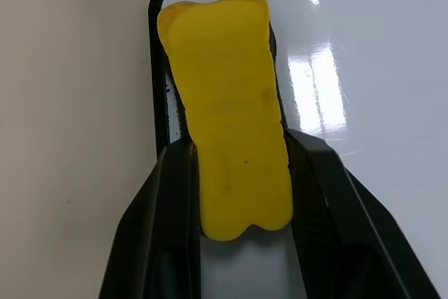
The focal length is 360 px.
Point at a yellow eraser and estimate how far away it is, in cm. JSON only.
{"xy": [215, 43], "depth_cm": 9.6}
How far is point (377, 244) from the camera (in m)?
0.061
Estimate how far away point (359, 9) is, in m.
0.114
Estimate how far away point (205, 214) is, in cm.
8.9
